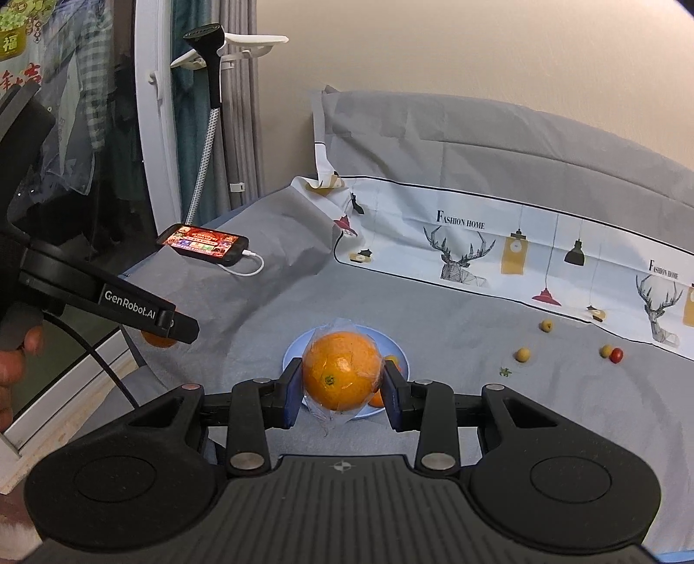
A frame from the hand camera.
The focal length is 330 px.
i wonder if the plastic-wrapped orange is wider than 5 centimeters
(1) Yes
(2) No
(2) No
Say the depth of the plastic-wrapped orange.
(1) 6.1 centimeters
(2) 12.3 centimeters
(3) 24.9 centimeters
(2) 12.3 centimeters
